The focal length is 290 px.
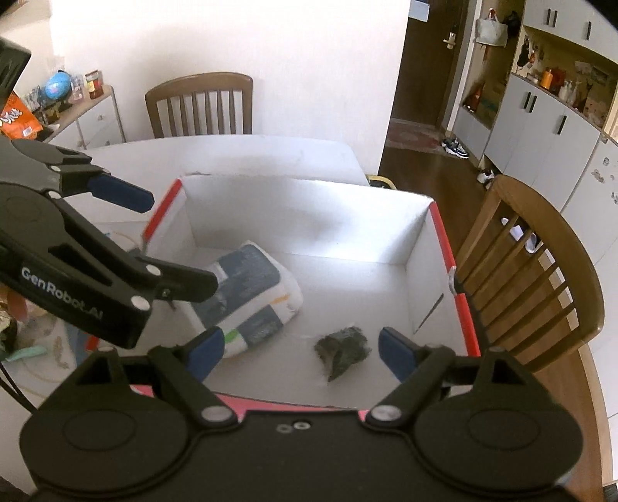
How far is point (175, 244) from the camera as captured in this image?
0.273 m

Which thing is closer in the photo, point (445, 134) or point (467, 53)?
point (467, 53)

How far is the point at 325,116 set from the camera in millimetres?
1085

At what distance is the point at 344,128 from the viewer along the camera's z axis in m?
1.129

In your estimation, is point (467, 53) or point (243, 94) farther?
point (467, 53)

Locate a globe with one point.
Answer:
[58, 100]

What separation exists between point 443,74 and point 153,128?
2.530 m

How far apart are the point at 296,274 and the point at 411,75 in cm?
264.5

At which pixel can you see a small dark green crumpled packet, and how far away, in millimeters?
[344,348], 246 millimeters

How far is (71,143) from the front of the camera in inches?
28.13

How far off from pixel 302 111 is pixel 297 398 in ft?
3.667

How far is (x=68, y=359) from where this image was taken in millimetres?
226

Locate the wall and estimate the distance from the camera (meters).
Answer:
[201, 104], 0.979 meters

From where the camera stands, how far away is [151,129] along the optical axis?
1.065 m

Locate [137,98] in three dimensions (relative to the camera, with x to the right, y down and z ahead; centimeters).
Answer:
(-72.6, -72.3, 93.8)

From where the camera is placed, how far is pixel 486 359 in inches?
2.90

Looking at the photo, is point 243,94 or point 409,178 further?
point 409,178

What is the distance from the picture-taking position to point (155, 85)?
90.8cm

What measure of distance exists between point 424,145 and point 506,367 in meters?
2.568

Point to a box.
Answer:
(347,289)

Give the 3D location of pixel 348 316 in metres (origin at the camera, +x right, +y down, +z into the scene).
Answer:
(0.045, 0.054, 0.294)
